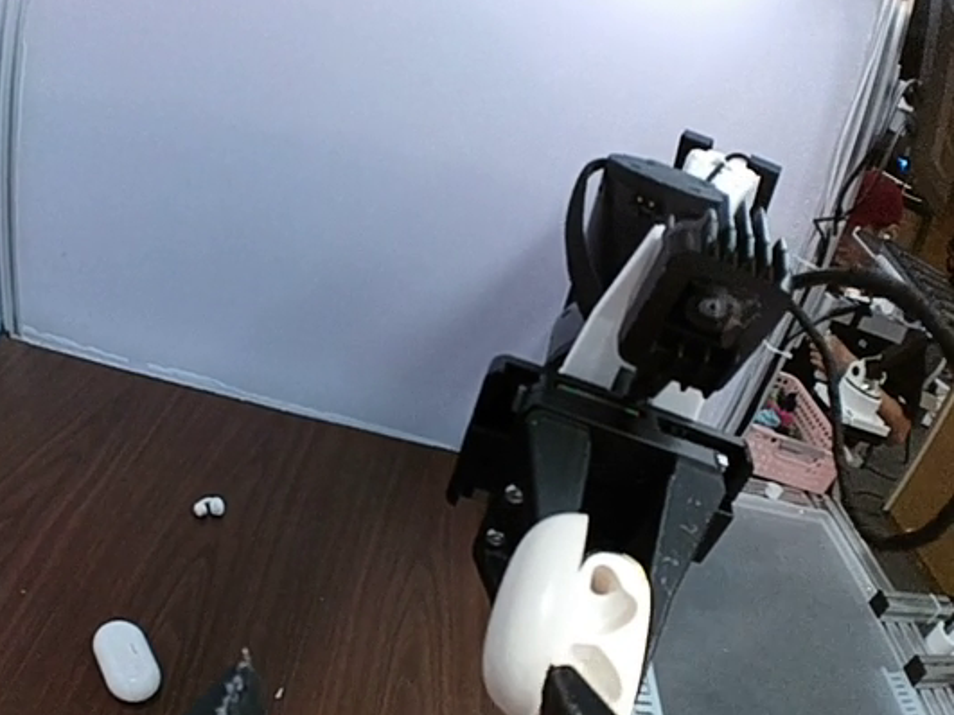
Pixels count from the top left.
The side-to-side move that centers the gripper on the closed case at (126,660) is 190 mm to the left.
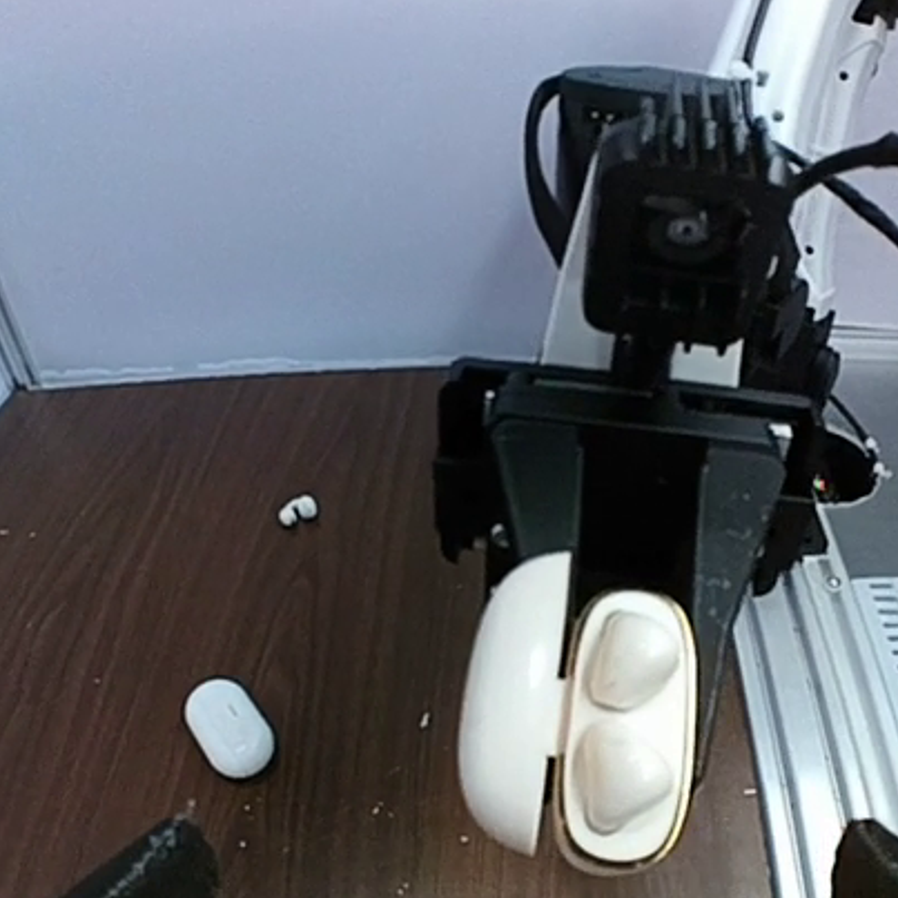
The side-to-side move that centers the gripper on the closed white pebble-like case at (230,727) is 160 mm to the left.
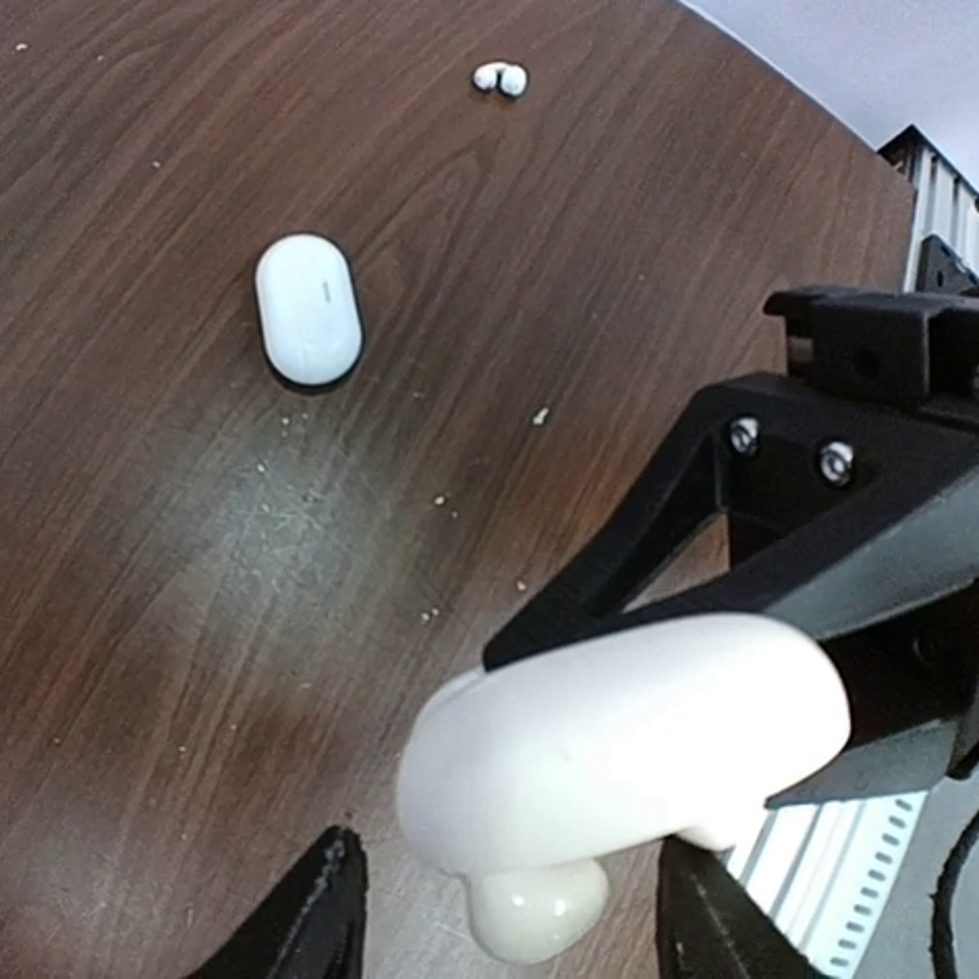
The side-to-side move that centers the gripper on the closed case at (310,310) is 81 mm to the left.
